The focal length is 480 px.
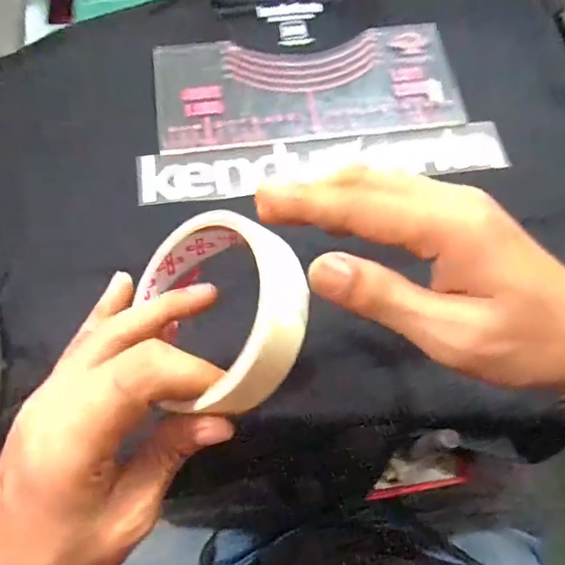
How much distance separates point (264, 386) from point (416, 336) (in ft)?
0.215

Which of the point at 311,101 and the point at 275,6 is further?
the point at 275,6

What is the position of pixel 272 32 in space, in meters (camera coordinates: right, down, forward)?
(-0.010, -0.235, 0.456)

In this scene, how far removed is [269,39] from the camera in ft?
1.484

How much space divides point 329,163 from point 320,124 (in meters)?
0.039

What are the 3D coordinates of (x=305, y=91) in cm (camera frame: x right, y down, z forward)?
(2.0, -16.6, 41.9)

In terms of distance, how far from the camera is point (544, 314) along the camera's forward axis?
0.189m

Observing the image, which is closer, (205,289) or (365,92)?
(205,289)

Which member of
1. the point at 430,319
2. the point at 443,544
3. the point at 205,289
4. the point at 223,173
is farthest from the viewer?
the point at 443,544

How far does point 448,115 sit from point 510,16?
145mm

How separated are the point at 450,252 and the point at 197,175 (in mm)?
248

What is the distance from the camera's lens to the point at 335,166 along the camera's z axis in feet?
1.291

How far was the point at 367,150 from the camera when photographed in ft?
1.306

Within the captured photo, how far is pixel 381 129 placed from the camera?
1.327 feet

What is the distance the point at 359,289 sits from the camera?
193 millimetres

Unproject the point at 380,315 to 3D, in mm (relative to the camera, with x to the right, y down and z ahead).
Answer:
(39, 13, 194)

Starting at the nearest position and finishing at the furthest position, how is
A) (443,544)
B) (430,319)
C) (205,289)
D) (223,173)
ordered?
(430,319) → (205,289) → (223,173) → (443,544)

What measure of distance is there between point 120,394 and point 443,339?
12.3 centimetres

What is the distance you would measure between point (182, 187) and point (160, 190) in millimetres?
18

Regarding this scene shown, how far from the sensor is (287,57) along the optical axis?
44.1 centimetres

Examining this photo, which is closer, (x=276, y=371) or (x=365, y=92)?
(x=276, y=371)

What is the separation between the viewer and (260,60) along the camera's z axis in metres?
0.434

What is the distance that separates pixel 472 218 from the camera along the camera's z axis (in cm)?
19.3
